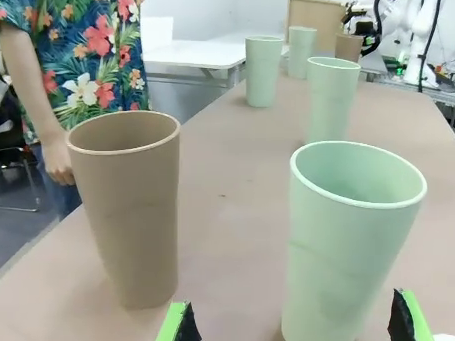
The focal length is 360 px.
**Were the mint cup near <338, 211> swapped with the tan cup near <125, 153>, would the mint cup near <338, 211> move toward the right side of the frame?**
No

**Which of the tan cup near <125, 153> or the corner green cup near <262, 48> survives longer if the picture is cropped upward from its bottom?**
The corner green cup

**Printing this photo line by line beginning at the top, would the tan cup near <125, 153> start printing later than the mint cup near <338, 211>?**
No

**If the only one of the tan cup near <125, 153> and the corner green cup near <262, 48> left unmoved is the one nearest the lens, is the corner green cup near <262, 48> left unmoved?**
No

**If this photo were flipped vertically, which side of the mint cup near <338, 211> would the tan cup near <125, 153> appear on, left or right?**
Left

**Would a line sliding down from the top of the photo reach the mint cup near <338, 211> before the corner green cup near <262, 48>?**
No

